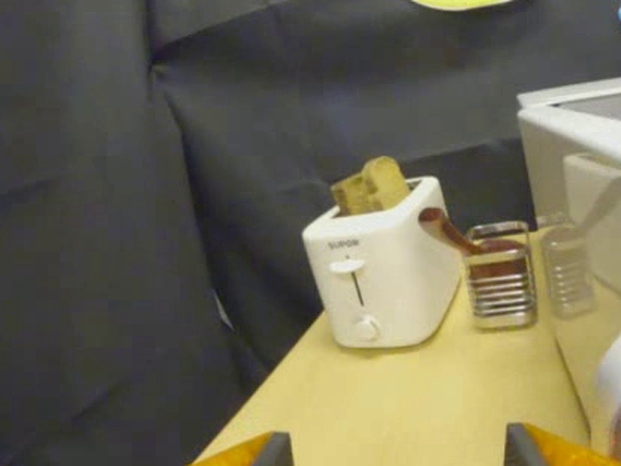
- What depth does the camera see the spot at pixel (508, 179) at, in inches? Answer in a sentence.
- Seen from the camera, the spot at pixel (508, 179) lies at a depth of 30.3 inches.
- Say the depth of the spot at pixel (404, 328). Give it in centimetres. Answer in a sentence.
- The spot at pixel (404, 328) sits 53.5 centimetres from the camera.
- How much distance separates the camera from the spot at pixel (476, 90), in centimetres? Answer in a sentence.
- The spot at pixel (476, 90) lies at roughly 75.6 centimetres from the camera.
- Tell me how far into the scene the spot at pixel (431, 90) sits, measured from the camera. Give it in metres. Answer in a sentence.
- Relative to the camera, the spot at pixel (431, 90) sits at a depth of 0.779 metres.
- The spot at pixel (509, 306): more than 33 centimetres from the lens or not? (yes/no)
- Yes.
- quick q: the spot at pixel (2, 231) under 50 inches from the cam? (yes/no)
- Yes.
